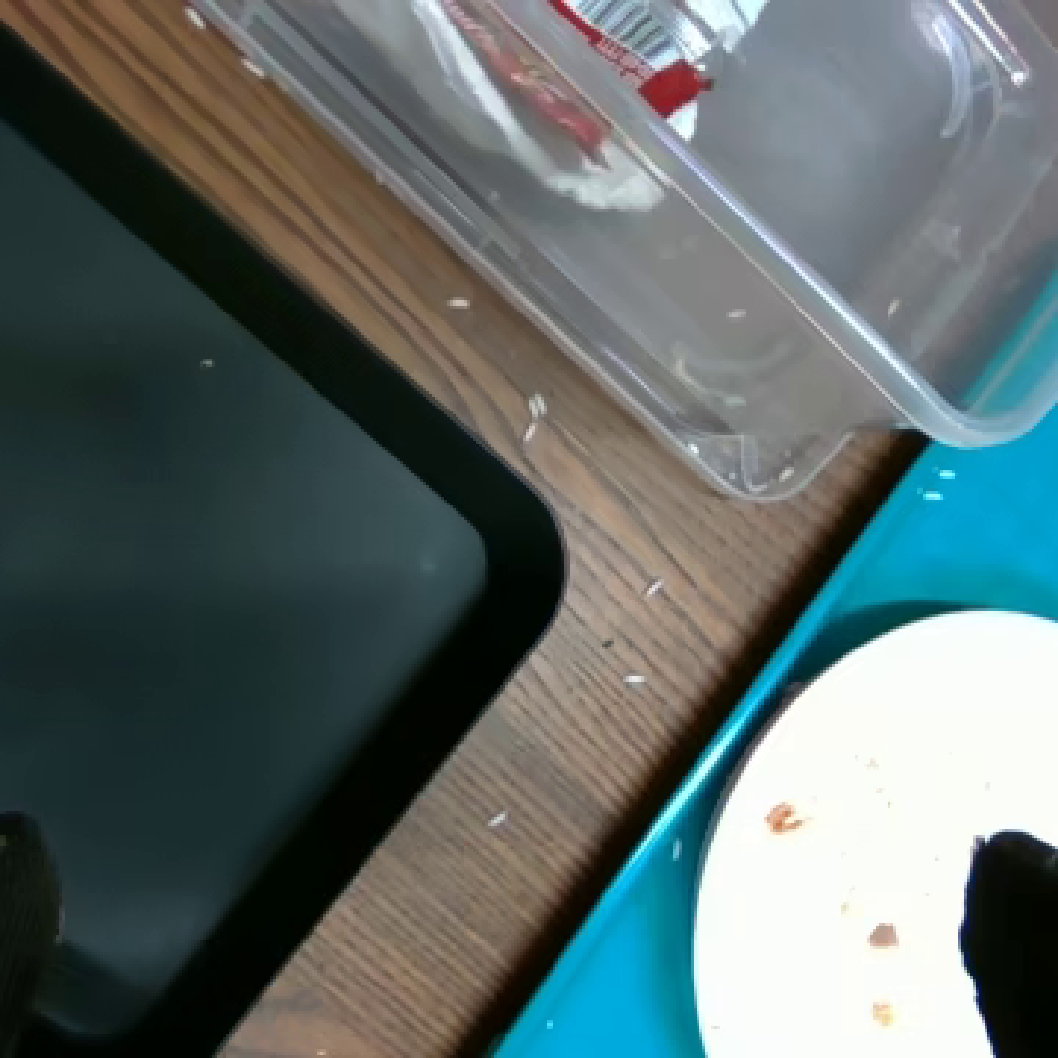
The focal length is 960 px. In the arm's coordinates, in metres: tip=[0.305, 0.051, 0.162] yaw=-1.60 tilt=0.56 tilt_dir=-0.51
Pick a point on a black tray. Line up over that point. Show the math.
Black tray: at (51, 548)
Going straight down, the gripper lands at: (336, 674)
Error right in the picture ≈ -0.071 m
Error up in the picture ≈ 0.033 m
Picture right, in the arm's axes = (cos(yaw), sin(yaw)) = (cos(-1.60), sin(-1.60)) = (-0.029, -1.000)
Picture up, in the arm's axes = (-sin(yaw), cos(yaw)) = (1.000, -0.029)
Move = error right * picture right + error up * picture up = -0.071 * (-0.029, -1.000) + 0.033 * (1.000, -0.029) = (0.035, 0.070) m
New position = tip + move = (0.305, 0.051) + (0.035, 0.070) = (0.340, 0.121) m
Distance to move = sqrt(0.035^2 + 0.070^2) = 0.078 m
Lined up already (within 0.02 m)? 0.078 >= 0.02, so no
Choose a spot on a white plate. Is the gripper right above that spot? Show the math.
White plate: at (985, 730)
Going straight down, the gripper lands at: (336, 674)
Error right in the picture ≈ 0.202 m
Error up in the picture ≈ -0.021 m
Picture right, in the arm's axes = (cos(yaw), sin(yaw)) = (cos(-1.60), sin(-1.60)) = (-0.029, -1.000)
Picture up, in the arm's axes = (-sin(yaw), cos(yaw)) = (1.000, -0.029)
Move = error right * picture right + error up * picture up = 0.202 * (-0.029, -1.000) + (-0.021) * (1.000, -0.029) = (-0.027, -0.201) m
New position = tip + move = (0.305, 0.051) + (-0.027, -0.201) = (0.278, -0.150) m
Distance to move = sqrt((-0.027)^2 + (-0.201)^2) = 0.203 m
Lined up (within 0.02 m)? 0.203 >= 0.02, so no
